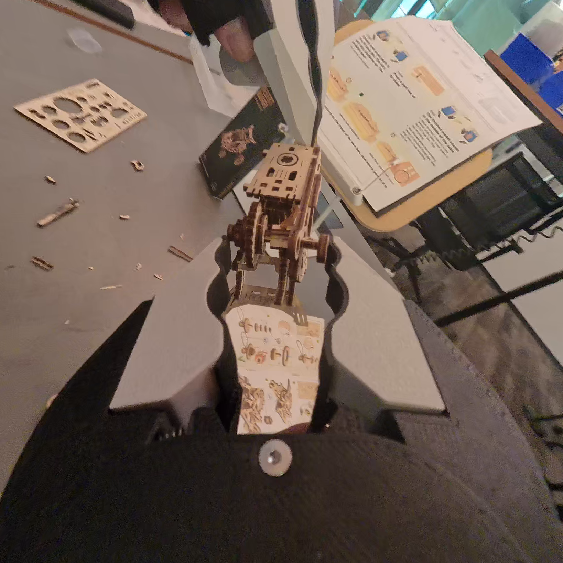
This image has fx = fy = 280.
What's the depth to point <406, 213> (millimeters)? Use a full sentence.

Point <406, 213> lies at roughly 408 millimeters from the camera.

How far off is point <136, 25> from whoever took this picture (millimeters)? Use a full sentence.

Looking through the camera, point <136, 25> is about 598 millimeters away.

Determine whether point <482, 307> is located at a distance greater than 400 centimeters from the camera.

No

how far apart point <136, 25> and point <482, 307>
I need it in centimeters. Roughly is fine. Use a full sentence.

Point <482, 307> lies at a distance from point <136, 25> of about 215 centimeters.

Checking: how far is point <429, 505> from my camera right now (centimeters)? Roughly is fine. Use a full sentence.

Seen from the camera, point <429, 505> lies at a depth of 5 centimeters.

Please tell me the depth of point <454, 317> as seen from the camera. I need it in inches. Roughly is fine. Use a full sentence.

Point <454, 317> appears at a camera distance of 75 inches.

